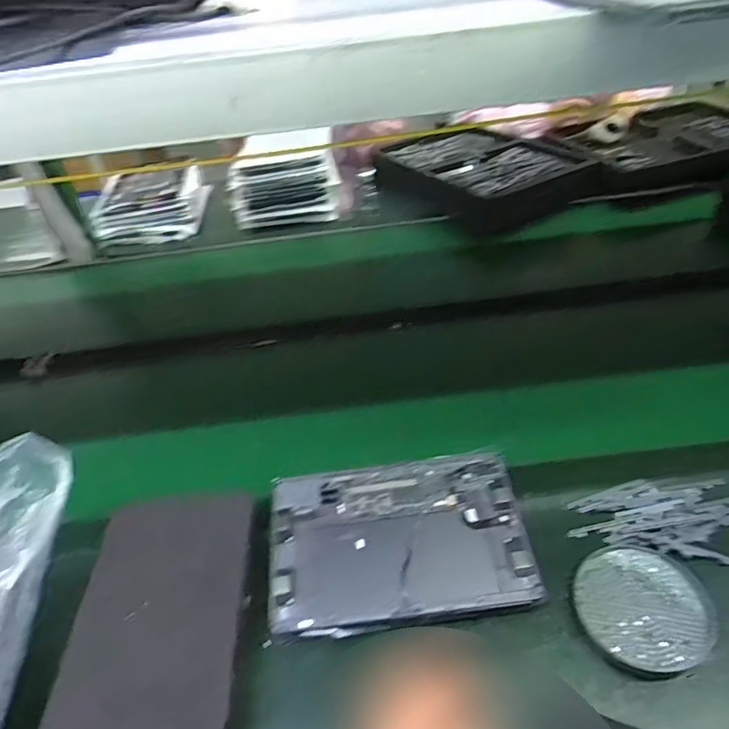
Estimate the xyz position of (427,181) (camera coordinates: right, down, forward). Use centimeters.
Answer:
(12.8, -37.2, 112.9)

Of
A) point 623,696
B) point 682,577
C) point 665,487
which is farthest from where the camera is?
point 665,487

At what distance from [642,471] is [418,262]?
74.2cm

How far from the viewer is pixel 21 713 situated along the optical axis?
49.6cm

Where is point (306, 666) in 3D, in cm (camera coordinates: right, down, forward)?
(-5.0, 26.3, 48.3)

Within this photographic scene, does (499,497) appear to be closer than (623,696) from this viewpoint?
No

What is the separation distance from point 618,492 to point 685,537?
3.00 inches

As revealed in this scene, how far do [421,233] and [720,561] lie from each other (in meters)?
0.879

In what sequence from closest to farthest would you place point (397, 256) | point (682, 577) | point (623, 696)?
point (623, 696) → point (682, 577) → point (397, 256)

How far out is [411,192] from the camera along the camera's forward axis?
1.184 meters

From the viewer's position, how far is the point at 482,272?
123.3cm

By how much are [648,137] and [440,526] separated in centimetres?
91.4

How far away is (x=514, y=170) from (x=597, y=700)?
0.889 meters

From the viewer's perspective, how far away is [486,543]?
56.0 centimetres

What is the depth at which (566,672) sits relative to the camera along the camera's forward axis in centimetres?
48.6

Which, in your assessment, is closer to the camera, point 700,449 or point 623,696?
point 623,696

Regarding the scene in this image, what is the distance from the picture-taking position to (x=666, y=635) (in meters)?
0.502

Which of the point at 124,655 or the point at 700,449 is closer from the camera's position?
the point at 124,655

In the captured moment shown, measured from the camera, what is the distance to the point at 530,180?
1.020m

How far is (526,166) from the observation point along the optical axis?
106.3cm

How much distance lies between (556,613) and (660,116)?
2.942 ft

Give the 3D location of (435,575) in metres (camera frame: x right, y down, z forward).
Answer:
(0.070, 0.206, 0.544)

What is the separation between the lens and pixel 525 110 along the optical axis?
1.174 metres
